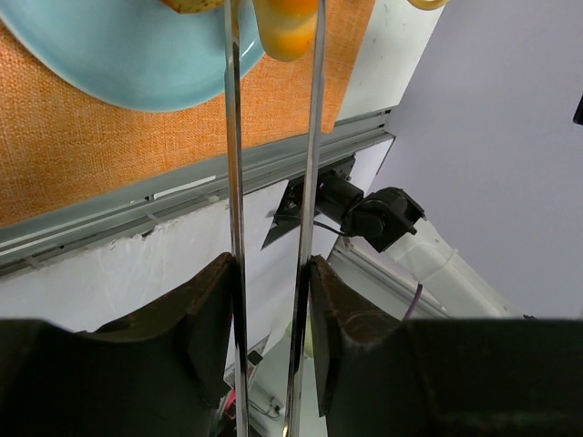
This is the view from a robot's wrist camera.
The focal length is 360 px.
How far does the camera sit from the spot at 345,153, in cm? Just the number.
58.7
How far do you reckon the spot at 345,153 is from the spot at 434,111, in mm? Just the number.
248
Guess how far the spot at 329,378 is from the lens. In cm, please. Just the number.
7.8
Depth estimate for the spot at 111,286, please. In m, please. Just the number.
0.296
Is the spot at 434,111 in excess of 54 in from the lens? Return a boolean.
false
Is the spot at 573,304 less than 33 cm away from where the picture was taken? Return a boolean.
false
